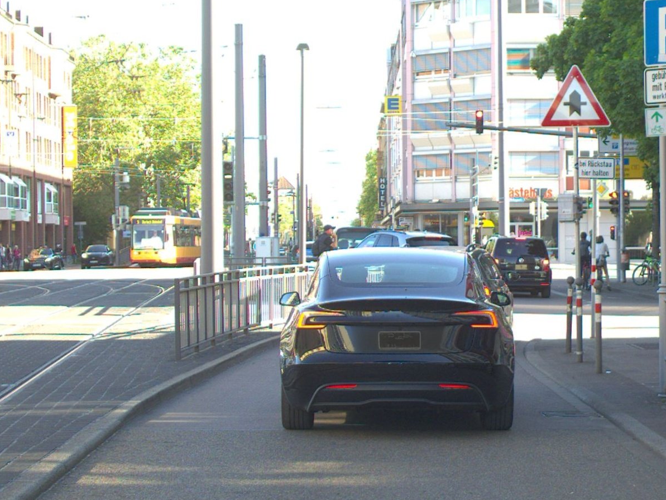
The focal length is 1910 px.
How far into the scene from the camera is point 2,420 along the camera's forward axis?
15.6m

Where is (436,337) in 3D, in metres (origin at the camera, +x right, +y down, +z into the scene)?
(0.77, 0.65, 14.19)

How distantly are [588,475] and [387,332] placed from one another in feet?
7.26

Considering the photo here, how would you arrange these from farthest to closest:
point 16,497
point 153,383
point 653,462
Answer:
point 153,383, point 653,462, point 16,497

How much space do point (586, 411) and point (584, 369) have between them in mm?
5124

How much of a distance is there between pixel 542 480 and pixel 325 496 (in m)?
1.66

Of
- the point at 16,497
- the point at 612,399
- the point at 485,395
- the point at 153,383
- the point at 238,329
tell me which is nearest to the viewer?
the point at 16,497

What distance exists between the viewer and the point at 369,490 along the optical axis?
1157cm

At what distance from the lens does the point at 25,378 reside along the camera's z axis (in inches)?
799

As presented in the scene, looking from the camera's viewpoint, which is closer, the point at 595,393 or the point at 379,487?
the point at 379,487

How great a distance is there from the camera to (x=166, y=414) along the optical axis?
55.5ft

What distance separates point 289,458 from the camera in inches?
531

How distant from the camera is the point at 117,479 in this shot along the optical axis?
12.4 meters

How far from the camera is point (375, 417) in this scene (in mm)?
14199

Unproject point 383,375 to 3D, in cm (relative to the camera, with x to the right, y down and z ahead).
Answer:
(38, 93, 1420)

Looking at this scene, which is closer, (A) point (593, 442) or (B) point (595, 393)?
(A) point (593, 442)

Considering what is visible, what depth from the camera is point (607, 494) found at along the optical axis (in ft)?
37.6

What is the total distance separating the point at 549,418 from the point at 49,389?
505cm

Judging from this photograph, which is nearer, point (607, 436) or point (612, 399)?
point (607, 436)

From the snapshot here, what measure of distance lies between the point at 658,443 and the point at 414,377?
1898mm

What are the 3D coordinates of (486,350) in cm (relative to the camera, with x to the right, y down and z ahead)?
(114, 74, 1414)

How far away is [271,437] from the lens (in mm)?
14820

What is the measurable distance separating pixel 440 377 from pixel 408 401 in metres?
0.29
